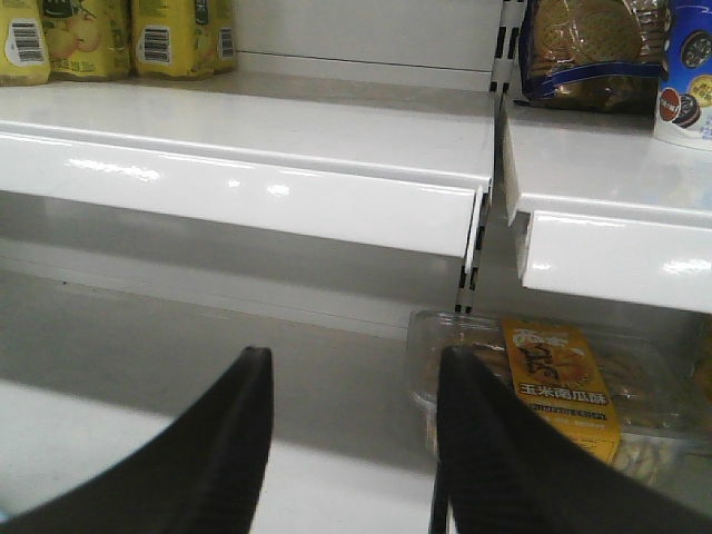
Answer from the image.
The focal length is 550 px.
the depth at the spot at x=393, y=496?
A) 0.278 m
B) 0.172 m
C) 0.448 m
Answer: C) 0.448 m
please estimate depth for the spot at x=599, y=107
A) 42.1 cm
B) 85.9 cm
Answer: A) 42.1 cm
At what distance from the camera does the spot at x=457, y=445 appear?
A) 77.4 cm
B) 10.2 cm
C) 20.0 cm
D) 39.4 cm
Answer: B) 10.2 cm
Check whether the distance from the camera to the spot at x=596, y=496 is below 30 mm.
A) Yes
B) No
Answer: B) No
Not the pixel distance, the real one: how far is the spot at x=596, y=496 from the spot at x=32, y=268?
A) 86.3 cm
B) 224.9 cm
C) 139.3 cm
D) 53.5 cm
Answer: A) 86.3 cm
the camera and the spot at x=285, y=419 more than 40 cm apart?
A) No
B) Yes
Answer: B) Yes
